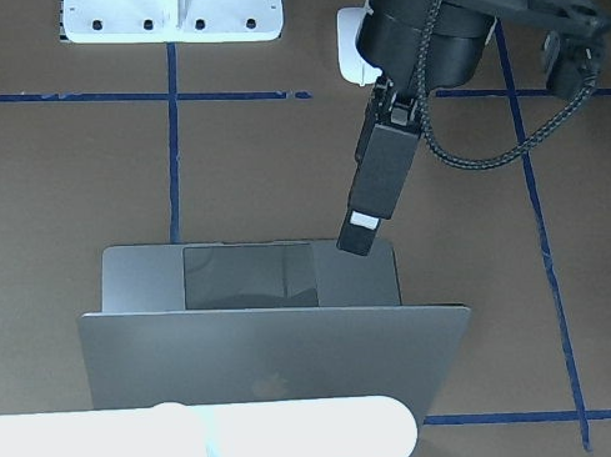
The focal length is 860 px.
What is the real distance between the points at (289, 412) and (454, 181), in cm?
56.7
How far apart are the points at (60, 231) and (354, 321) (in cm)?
38.3
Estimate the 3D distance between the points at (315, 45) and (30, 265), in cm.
43.3
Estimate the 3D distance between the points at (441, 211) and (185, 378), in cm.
39.4
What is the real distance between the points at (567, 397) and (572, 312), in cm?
9.6
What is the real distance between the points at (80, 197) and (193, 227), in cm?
12.8
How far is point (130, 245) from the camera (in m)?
0.92
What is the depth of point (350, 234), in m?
0.54
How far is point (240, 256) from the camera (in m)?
0.90
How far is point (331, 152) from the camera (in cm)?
97.4
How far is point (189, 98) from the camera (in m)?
1.00
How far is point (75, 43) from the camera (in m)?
1.02
